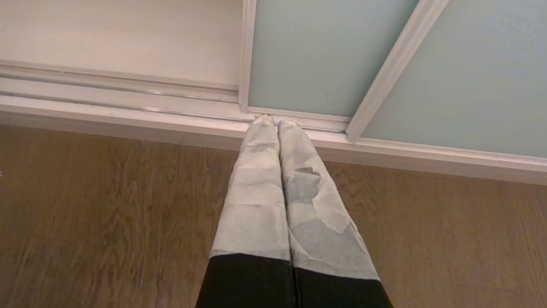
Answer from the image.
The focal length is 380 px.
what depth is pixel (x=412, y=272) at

715 millimetres

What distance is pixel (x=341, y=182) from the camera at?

768 millimetres

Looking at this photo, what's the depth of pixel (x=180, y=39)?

776 millimetres

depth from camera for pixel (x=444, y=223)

764 millimetres

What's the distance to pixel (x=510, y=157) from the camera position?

754 millimetres

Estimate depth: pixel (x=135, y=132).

737 millimetres

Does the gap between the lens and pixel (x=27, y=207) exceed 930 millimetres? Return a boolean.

false

